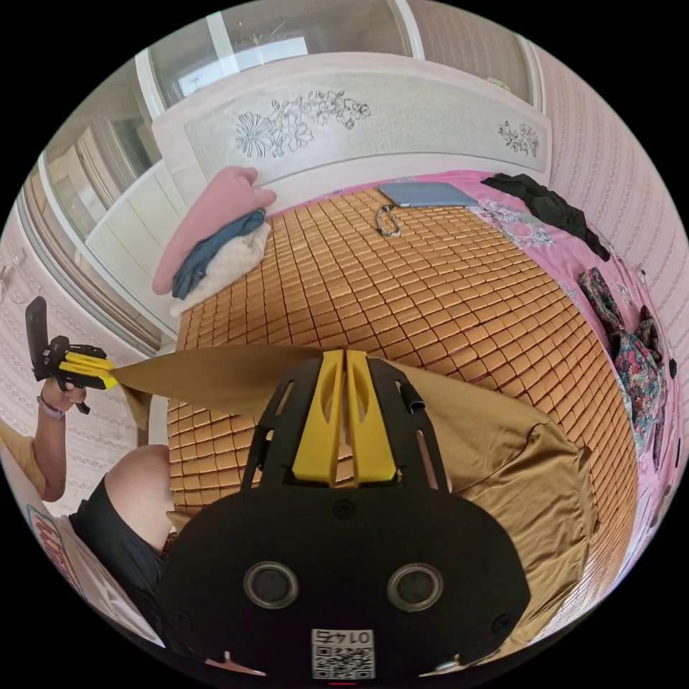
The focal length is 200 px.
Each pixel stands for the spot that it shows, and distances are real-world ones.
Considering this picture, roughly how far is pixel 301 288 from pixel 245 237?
0.174 metres

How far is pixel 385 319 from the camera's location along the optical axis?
0.288m

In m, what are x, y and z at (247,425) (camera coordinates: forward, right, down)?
(0.243, -0.128, 0.099)

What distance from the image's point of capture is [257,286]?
37.9 centimetres

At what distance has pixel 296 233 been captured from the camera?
455 mm

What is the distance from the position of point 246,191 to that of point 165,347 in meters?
1.425

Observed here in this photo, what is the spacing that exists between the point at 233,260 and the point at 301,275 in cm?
15.1

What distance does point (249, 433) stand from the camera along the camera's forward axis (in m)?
0.238

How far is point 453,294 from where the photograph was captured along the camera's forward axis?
0.291 m

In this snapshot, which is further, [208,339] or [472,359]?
[208,339]

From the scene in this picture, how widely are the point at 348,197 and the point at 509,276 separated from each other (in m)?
0.501

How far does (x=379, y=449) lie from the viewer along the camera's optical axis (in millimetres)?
65

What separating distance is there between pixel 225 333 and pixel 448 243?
47.8 cm

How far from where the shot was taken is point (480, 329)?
25.3cm

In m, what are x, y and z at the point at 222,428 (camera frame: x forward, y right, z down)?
(0.245, -0.171, 0.110)

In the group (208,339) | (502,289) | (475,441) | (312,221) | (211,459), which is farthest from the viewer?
(312,221)

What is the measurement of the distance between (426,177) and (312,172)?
410 millimetres

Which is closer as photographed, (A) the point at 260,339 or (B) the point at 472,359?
(B) the point at 472,359

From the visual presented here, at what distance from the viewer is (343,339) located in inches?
11.18

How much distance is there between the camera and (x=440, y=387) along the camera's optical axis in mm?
212

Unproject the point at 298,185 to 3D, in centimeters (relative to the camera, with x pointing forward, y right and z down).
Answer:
(50.4, -14.1, -52.6)

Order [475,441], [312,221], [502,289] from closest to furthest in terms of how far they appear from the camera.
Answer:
[475,441] < [502,289] < [312,221]

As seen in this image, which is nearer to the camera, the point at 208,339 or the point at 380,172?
the point at 208,339
